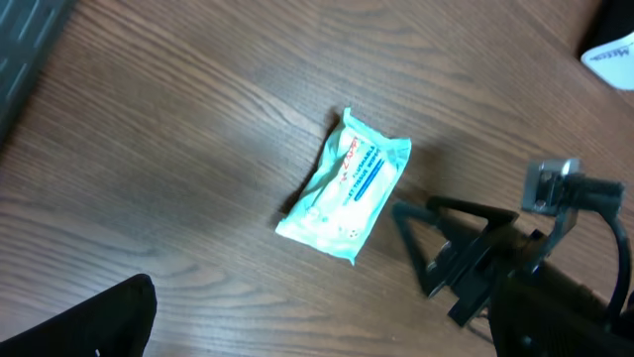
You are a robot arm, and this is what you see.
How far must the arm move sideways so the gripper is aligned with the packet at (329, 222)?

Right 1.0 centimeters.

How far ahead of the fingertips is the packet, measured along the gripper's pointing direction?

16.1 centimeters.

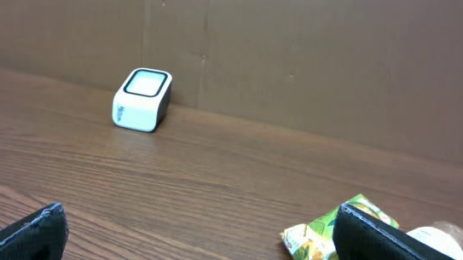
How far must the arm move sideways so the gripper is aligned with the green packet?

Right 11.0 centimeters.

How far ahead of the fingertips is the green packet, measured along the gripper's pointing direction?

13.5 centimeters.

